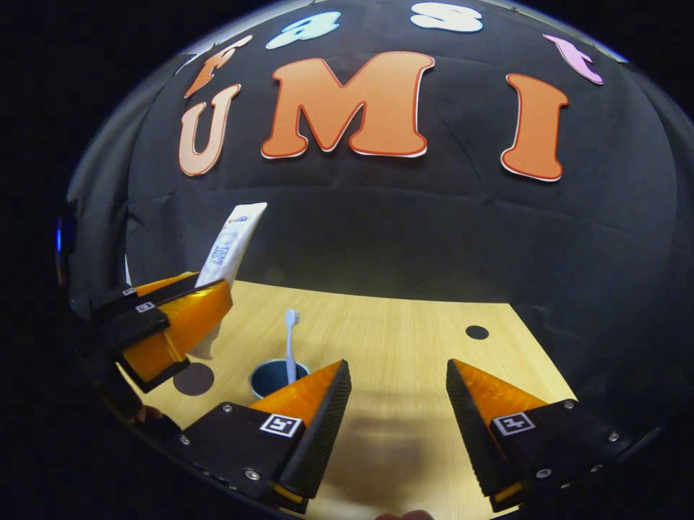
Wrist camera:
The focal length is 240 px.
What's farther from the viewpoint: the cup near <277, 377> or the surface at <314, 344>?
The surface at <314, 344>
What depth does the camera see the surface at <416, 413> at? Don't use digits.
Twenty-three centimetres
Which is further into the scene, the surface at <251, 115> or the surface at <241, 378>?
The surface at <251, 115>
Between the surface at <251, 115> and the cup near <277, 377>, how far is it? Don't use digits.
Sixty centimetres
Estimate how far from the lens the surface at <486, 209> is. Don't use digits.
Forty centimetres
